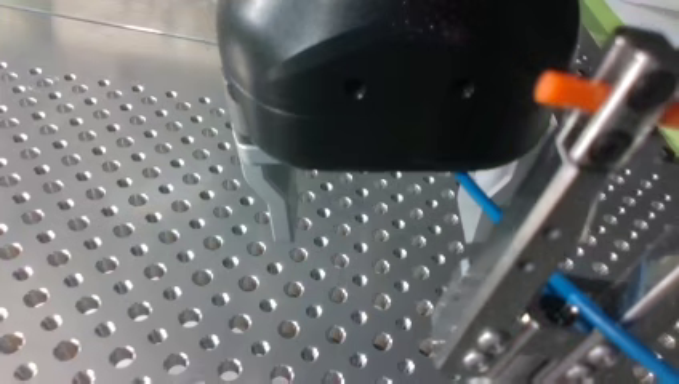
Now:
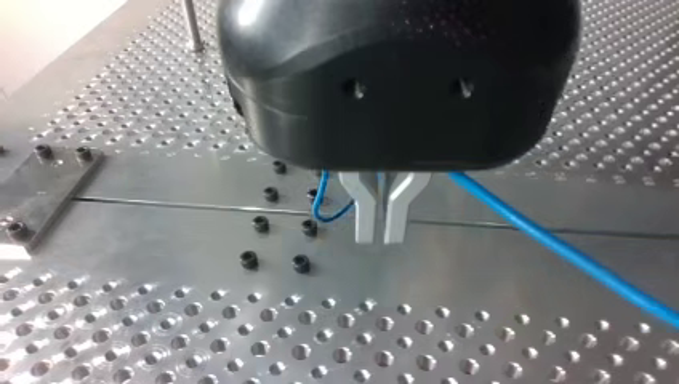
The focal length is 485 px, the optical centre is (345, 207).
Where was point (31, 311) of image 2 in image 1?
out of view
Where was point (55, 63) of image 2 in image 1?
out of view
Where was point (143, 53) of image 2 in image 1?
out of view
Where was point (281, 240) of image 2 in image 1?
out of view
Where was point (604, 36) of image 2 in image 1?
out of view
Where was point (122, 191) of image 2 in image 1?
out of view
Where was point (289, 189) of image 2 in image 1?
out of view
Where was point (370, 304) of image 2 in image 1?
out of view
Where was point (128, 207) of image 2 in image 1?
out of view
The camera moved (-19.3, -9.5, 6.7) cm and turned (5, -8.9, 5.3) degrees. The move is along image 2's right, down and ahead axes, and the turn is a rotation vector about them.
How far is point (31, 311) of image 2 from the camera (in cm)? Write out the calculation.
Match in image 1: out of view, so can't triangulate
Depth by eye ≈ 25.4 cm
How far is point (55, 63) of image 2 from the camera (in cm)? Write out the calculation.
Match in image 1: out of view, so can't triangulate
Depth by eye ≈ 47.5 cm
